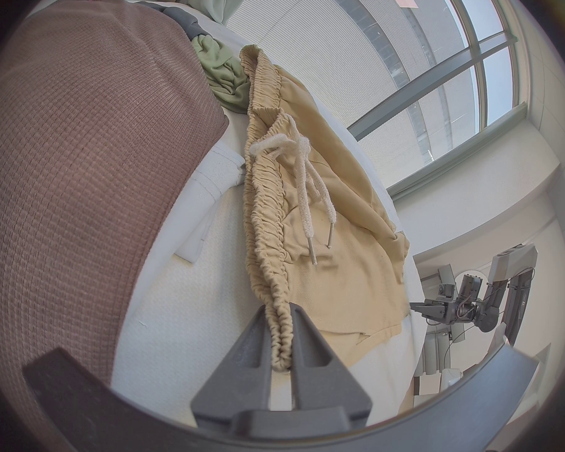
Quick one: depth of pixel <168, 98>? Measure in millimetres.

62 mm.

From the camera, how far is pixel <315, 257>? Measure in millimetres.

119 mm.

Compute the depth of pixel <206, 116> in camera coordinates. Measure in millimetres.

90 mm.

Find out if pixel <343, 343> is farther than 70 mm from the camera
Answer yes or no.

Yes.

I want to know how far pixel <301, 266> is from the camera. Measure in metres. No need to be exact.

0.11 m.

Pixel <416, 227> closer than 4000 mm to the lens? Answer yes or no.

Yes.

